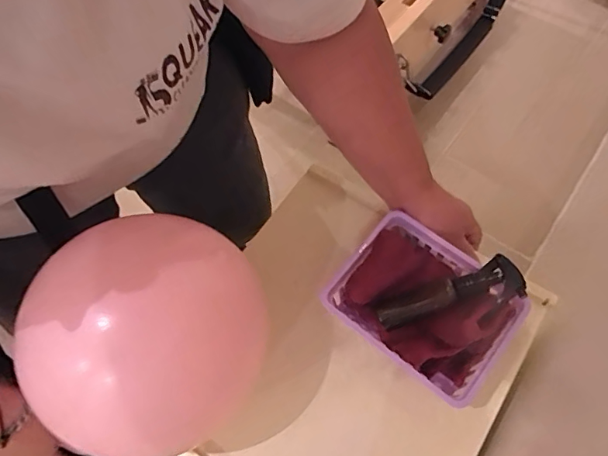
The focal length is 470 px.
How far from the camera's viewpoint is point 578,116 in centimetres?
114.3

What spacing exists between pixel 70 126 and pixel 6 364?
0.275 meters

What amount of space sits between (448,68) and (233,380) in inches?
46.09

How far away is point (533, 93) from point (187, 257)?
1143 mm

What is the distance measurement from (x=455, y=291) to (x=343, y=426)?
160 millimetres

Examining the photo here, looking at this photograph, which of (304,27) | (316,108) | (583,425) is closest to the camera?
(304,27)

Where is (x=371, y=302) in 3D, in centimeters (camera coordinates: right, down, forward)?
(6.1, 6.7, 41.6)

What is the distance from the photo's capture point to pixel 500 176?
1.121m

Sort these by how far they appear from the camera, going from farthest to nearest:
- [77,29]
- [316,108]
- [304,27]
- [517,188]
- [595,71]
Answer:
[595,71]
[517,188]
[316,108]
[304,27]
[77,29]

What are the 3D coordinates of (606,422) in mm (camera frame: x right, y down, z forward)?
(483, 310, 716)

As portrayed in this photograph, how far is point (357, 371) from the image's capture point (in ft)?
1.461

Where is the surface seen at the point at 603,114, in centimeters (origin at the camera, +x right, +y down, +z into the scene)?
(75.4, -28.6, 113.1)

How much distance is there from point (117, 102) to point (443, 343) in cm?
30.6

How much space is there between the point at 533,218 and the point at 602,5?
782 mm

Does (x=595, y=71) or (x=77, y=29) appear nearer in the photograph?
(x=77, y=29)

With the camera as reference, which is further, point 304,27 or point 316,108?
point 316,108

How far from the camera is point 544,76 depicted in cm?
121.6

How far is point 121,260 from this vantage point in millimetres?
320

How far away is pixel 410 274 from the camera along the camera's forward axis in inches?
16.83

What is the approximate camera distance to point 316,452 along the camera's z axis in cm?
42.3

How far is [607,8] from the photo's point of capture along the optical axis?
4.357 ft

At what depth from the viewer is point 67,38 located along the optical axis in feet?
0.705

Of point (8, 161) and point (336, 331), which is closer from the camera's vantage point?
point (8, 161)
